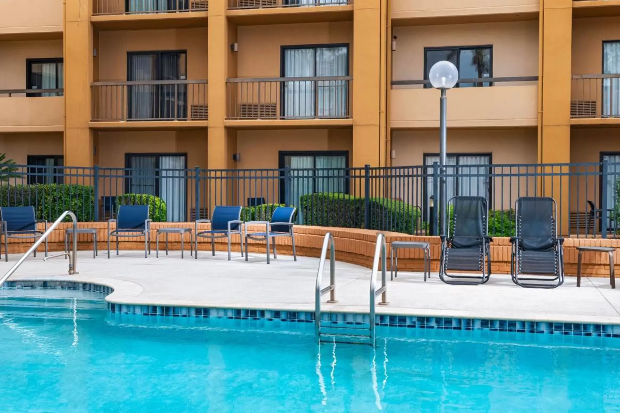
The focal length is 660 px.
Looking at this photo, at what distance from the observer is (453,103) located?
15.9 metres

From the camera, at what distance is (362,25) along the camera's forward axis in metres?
15.8

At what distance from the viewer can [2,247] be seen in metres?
13.0

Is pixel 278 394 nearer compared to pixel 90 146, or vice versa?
pixel 278 394

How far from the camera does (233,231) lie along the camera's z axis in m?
11.8

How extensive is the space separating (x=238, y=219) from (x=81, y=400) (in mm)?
7513

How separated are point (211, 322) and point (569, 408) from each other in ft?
12.4

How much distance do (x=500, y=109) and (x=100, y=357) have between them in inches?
477

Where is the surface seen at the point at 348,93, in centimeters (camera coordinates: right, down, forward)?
(97, -283, 1647)

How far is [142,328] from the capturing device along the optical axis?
23.6 ft

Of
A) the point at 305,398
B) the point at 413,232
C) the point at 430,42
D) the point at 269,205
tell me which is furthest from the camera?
the point at 430,42

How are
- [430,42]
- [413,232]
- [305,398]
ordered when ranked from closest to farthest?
[305,398] < [413,232] < [430,42]

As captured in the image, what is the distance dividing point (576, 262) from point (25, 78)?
51.6ft

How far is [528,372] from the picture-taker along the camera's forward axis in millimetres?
5671

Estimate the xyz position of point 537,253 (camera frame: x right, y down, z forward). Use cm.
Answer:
(308, 64, 895)

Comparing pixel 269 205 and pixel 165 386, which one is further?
pixel 269 205

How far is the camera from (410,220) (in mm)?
11453

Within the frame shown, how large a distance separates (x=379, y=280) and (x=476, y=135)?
8.82 metres

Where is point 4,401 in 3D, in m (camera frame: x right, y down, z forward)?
(-2.28, 1.46, 4.99)

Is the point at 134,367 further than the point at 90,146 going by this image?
No

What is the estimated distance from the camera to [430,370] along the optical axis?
575cm

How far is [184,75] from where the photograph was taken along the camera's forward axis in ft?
58.9

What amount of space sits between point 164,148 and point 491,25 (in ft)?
30.1
